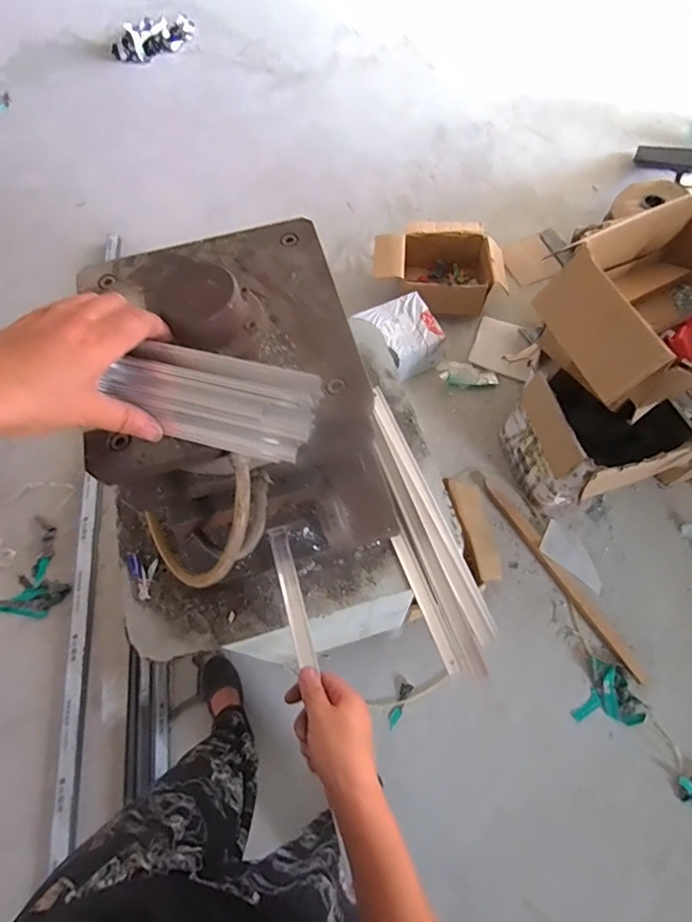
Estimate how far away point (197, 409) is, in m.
0.340
